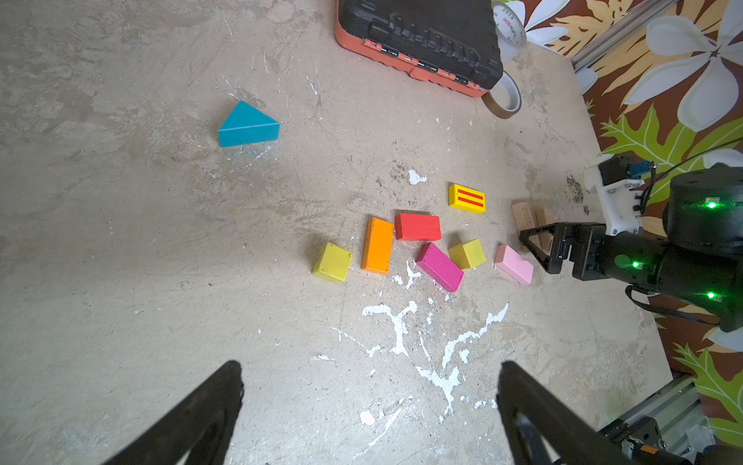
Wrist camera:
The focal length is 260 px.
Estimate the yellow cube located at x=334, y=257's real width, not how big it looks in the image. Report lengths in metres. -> 0.033
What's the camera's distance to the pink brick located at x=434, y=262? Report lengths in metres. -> 0.327
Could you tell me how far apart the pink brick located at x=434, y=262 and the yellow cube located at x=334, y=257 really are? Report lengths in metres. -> 0.135
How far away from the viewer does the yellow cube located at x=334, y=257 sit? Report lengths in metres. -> 0.260
